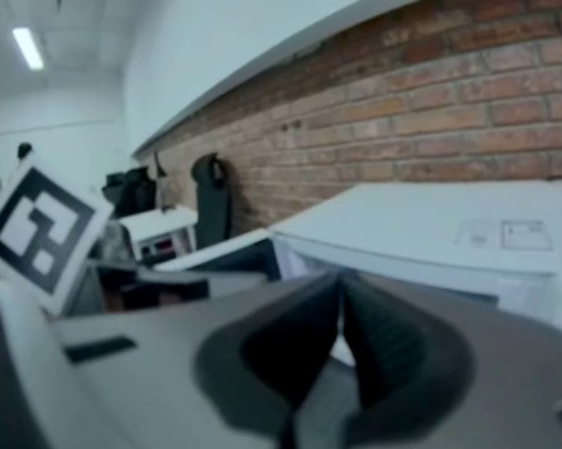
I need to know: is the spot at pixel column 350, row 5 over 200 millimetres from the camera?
yes
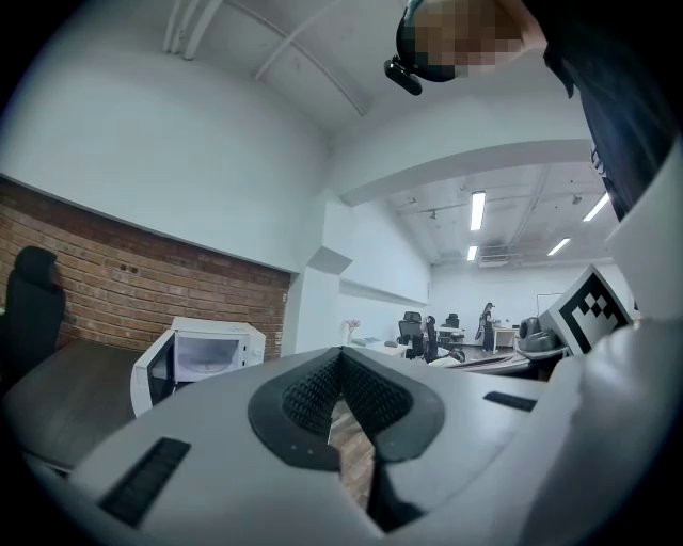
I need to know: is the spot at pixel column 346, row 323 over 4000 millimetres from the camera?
no
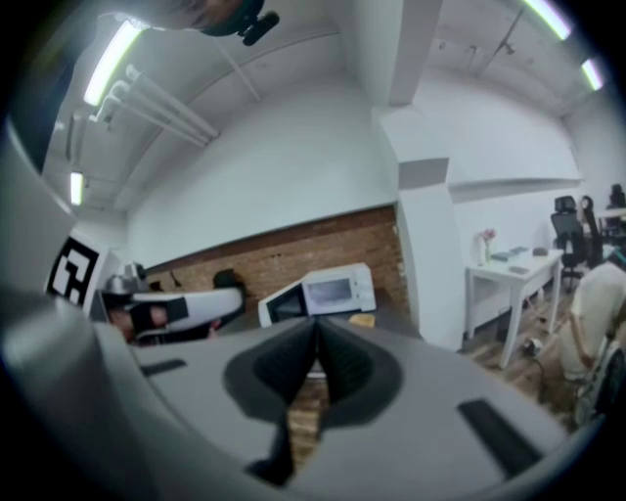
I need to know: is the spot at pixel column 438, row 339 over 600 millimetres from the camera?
yes
